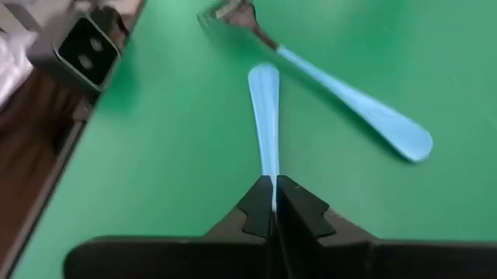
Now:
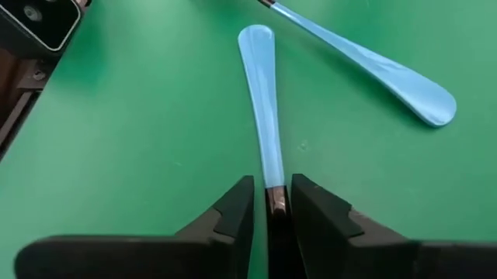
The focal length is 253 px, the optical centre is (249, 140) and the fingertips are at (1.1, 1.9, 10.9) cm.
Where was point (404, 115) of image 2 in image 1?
[387, 150]
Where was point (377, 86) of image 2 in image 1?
[365, 124]
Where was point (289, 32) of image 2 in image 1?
[292, 72]
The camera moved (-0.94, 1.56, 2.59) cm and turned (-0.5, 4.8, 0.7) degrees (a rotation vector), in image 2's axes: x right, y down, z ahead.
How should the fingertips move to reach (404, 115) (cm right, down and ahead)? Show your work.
Match in image 1: (387, 150)
Lens distortion: small
Corrected for the turn = (387, 150) rotated by (0.5, -4.8, -0.7) degrees = (361, 146)
Parallax in x = 361 − 404 = -43 px
Pixels from centre = 361 − 249 = 112 px
Depth = (focal length × move right − pixels from centre × move ahead) ÷ parallax = (253 × (-0.94) − 112 × 2.59) ÷ (-43) = (-237.82 − 290.08) ÷ (-43) = -527.9 ÷ (-43) = 12.3 cm
Right of the camera = (x − centre x) × depth ÷ focal length = (404 − 249) × 12.3 ÷ 253 = 7.5 cm
Down from the camera = (y − centre y) × depth ÷ focal length = (115 − 140) × 12.3 ÷ 253 = -1.2 cm
From the fingertips = (right, down, depth) − fingertips = (7.5, -1.2, 12.3) − (1.1, 1.9, 10.9) = (6.4, -3.1, 1.4) cm
Between the fingers? no
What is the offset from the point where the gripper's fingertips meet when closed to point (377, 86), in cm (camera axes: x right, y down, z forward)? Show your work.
Match in image 1: (365, 124)
Lens distortion: small
Corrected for the turn = (365, 124) rotated by (0.5, -4.8, -0.7) degrees = (340, 121)
Parallax in x = 340 − 377 = -37 px
Pixels from centre = 340 − 249 = 91 px
Depth = (focal length × move right − pixels from centre × move ahead) ÷ parallax = (253 × (-0.94) − 91 × 2.59) ÷ (-37) = (-237.82 − 235.69) ÷ (-37) = -473.51 ÷ (-37) = 12.8 cm
Right of the camera = (x − centre x) × depth ÷ focal length = (377 − 249) × 12.8 ÷ 253 = 6.5 cm
Down from the camera = (y − centre y) × depth ÷ focal length = (86 − 140) × 12.8 ÷ 253 = -2.7 cm
From the fingertips = (right, down, depth) − fingertips = (6.5, -2.7, 12.8) − (1.1, 1.9, 10.9) = (5.4, -4.6, 1.9) cm
Between the fingers? no
